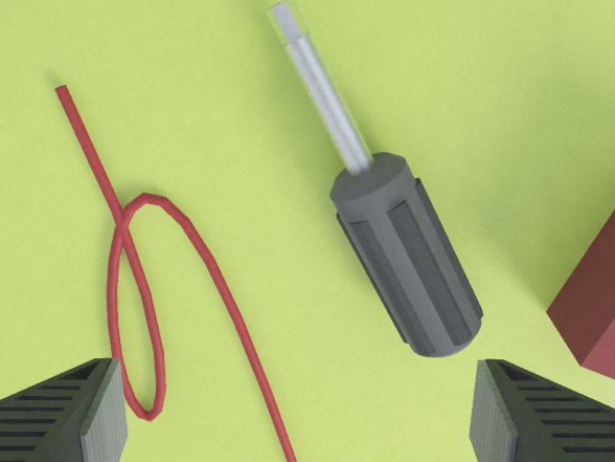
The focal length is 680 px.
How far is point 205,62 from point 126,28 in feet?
0.079

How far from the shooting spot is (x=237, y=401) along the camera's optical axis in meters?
0.246

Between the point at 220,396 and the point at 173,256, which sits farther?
the point at 220,396

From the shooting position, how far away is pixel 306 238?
0.719 ft

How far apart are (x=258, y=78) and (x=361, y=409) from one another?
0.125 meters

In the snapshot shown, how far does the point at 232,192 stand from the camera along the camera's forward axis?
0.212 m

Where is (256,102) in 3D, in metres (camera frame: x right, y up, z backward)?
(-0.015, 0.038, -0.201)

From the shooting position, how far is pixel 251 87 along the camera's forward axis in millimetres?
199

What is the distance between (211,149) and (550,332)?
5.14 inches

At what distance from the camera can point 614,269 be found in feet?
0.673

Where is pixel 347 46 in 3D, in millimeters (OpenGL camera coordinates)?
(11, 53, -194)

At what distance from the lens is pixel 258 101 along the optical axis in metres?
0.200

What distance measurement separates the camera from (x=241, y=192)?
21.2 centimetres

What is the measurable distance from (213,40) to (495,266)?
115 mm

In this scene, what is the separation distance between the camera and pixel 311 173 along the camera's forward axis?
210 mm
